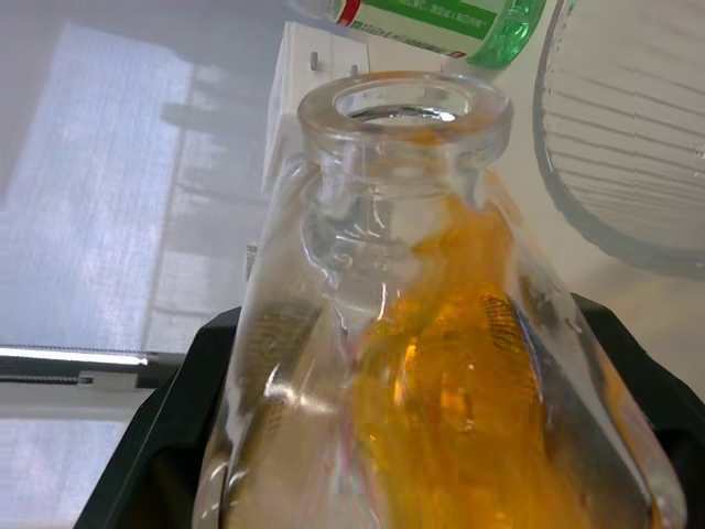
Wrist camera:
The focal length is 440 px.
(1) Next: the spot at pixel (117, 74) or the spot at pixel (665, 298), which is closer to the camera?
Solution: the spot at pixel (665, 298)
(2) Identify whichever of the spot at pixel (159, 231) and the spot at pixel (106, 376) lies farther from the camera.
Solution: Farther: the spot at pixel (159, 231)
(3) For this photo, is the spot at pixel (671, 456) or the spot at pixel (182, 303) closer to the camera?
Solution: The spot at pixel (671, 456) is closer.
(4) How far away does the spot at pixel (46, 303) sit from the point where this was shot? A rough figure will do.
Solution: The depth is 658 mm.
